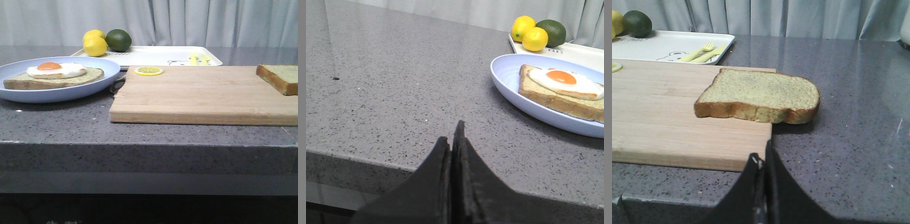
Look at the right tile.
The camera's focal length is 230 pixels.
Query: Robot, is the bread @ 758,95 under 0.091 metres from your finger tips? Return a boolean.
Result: false
